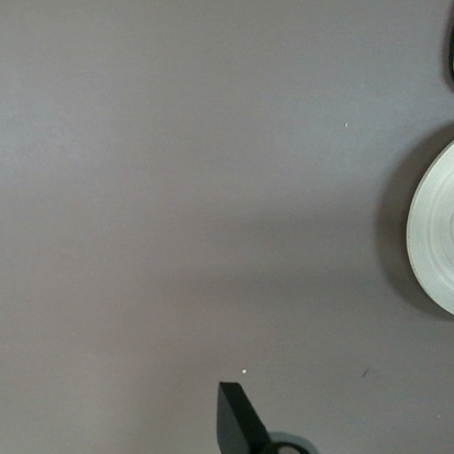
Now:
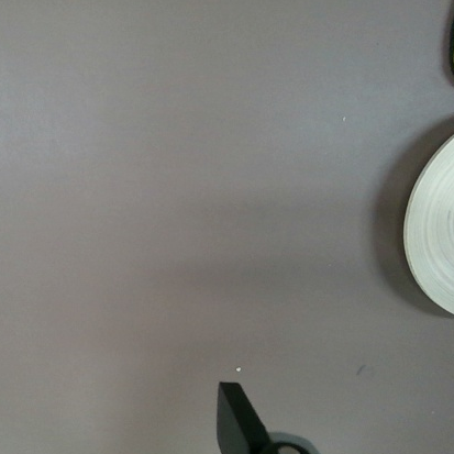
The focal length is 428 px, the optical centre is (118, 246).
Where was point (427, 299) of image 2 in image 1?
[431, 302]
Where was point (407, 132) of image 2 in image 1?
[409, 137]
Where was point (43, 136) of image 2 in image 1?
[53, 142]
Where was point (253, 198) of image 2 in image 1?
[258, 202]
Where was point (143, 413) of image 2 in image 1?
[150, 415]
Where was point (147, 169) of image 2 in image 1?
[154, 174]
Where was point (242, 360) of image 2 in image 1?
[249, 362]
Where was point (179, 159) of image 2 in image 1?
[185, 164]
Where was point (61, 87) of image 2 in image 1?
[70, 95]
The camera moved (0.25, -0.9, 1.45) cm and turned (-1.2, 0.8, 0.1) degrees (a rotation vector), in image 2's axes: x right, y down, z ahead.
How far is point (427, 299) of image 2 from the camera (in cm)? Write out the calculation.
Match in image 1: (431, 302)
Lens distortion: small
Corrected for the turn = (431, 302) rotated by (1.2, -0.8, -0.1) degrees = (421, 292)
Shift in y = 292 - 299 = -7 px, too small to triangulate
Depth by eye ≈ 63.0 cm
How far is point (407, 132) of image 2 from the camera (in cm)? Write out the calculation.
Match in image 1: (409, 137)
Lens distortion: small
Corrected for the turn = (409, 137) rotated by (1.2, -0.8, -0.1) degrees = (402, 128)
Shift in x = 402 - 407 = -5 px, too small to triangulate
Depth by eye ≈ 58.3 cm
